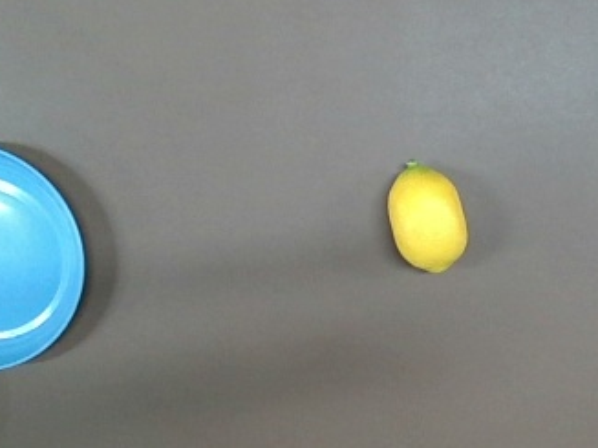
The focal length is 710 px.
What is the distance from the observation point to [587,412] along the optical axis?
0.595 m

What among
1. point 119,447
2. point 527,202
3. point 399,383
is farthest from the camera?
point 119,447

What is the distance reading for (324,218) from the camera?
61.9 centimetres

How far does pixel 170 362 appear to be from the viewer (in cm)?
65.9

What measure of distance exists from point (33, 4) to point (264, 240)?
0.275 m

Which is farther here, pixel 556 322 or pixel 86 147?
pixel 86 147

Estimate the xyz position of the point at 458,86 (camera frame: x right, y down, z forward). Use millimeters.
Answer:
(134, -115, 586)

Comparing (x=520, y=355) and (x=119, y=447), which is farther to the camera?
(x=119, y=447)

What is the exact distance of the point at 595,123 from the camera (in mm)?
568

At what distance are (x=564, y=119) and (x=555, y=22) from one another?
0.080 meters

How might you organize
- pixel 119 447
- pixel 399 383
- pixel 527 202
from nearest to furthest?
1. pixel 527 202
2. pixel 399 383
3. pixel 119 447

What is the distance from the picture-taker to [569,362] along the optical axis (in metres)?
0.594

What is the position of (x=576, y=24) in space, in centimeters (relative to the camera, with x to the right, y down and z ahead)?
(22.9, -16.6, 56.2)

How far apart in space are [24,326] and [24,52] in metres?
0.238

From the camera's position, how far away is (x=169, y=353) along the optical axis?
65.8cm

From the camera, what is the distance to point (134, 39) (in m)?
0.630

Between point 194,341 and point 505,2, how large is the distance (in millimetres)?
397

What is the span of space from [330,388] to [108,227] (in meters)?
0.241

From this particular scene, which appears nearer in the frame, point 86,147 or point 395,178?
point 395,178

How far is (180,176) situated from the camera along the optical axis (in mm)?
637

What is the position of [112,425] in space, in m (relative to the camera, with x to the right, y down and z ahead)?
(-0.168, 0.185, 0.676)

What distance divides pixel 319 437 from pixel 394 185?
24.2 cm

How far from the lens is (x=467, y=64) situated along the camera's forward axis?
58.2 cm
